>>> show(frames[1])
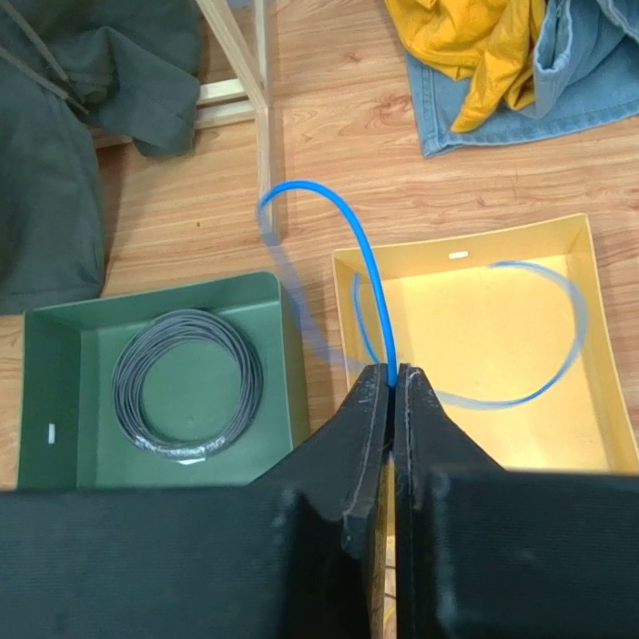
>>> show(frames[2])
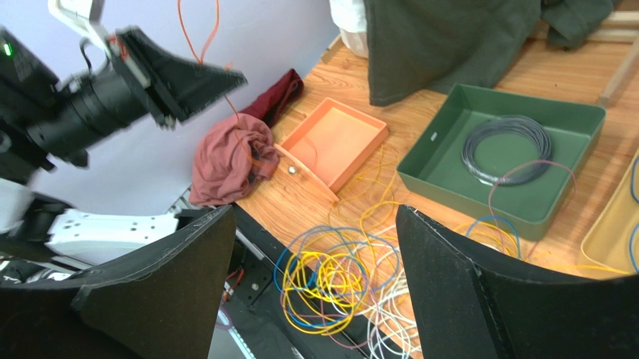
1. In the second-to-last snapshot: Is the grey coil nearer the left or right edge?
left
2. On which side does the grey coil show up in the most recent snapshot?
right
